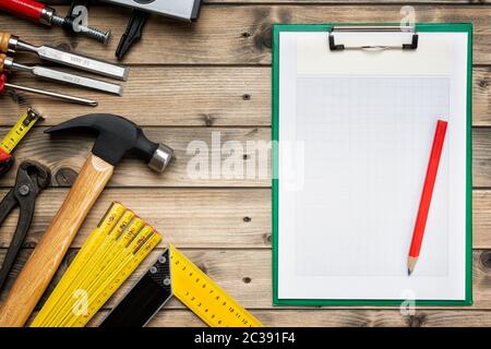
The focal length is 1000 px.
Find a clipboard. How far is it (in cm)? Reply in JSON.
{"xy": [278, 119], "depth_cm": 111.6}
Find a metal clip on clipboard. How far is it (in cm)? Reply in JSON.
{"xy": [373, 31], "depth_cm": 111.0}
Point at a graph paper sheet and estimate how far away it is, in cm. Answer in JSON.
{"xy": [369, 169], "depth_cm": 111.4}
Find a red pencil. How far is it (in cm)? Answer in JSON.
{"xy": [427, 195], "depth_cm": 110.3}
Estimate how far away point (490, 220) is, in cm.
111.7
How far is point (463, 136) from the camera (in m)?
1.113
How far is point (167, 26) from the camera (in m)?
1.124
